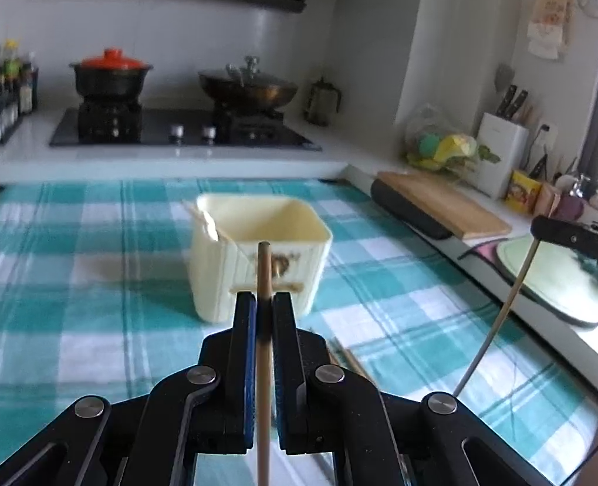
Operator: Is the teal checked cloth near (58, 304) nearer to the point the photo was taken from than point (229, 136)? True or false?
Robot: True.
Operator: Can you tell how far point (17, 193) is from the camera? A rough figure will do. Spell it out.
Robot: Fifty-seven centimetres.
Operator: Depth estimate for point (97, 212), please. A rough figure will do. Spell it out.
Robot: Sixty centimetres.
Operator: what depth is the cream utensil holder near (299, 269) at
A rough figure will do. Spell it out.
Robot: Forty-four centimetres.
